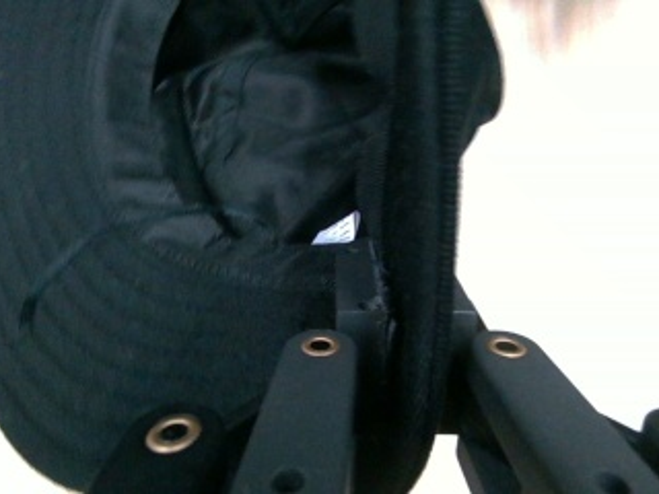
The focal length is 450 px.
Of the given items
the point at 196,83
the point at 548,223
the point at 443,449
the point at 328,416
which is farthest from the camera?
the point at 196,83

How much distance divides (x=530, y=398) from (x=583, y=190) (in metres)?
0.180

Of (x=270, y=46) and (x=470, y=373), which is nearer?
(x=470, y=373)

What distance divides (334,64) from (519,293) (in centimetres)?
15.6

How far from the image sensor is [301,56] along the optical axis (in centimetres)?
25.2

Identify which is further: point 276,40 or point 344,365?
point 276,40

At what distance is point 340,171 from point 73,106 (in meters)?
0.136

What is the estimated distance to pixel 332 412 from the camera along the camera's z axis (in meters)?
0.060

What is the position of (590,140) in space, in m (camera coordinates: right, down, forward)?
(0.129, -0.052, 0.215)

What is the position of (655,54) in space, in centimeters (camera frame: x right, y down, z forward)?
(17.0, -10.0, 22.4)

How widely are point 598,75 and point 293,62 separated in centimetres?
16.3

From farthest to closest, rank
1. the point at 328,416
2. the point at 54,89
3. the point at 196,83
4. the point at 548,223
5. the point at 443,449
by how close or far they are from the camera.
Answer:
the point at 196,83 > the point at 54,89 > the point at 548,223 > the point at 443,449 > the point at 328,416

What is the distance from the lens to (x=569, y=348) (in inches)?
7.29

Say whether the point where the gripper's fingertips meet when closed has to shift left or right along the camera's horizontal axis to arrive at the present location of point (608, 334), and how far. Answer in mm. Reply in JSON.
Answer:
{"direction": "right", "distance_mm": 104}

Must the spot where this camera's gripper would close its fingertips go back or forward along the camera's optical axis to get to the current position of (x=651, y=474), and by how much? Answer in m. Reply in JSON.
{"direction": "back", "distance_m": 0.066}

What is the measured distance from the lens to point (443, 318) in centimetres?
7.7

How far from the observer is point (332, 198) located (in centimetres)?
22.7

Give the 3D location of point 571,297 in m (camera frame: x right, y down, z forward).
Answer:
(0.107, 0.022, 0.192)

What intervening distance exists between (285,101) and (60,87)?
0.366 ft

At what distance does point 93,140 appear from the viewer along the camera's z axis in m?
0.219

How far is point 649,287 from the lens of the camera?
7.36 inches

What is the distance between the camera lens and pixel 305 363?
7.2 centimetres

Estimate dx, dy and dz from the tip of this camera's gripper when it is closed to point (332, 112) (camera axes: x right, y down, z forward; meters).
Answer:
(-0.012, -0.081, 0.130)

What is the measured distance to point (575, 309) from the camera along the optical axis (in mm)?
190

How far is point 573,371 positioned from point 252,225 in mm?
161

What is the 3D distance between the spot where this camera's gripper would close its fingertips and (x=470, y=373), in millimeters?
43

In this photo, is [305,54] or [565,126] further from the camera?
[305,54]
